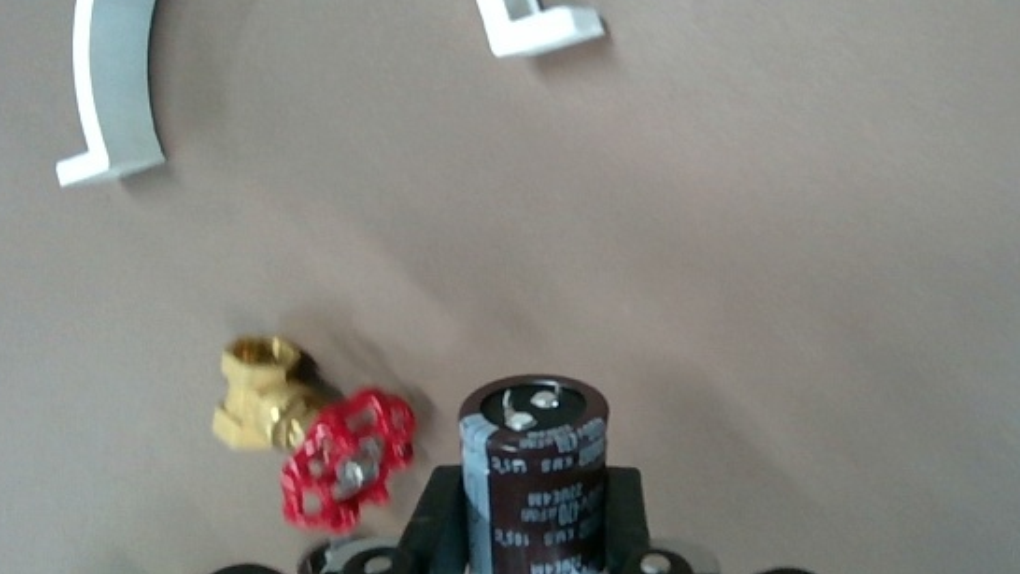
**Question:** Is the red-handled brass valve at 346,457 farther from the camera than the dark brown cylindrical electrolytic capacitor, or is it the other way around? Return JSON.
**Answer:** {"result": "red-handled brass valve"}

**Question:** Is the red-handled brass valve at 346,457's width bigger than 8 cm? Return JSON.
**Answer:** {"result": false}

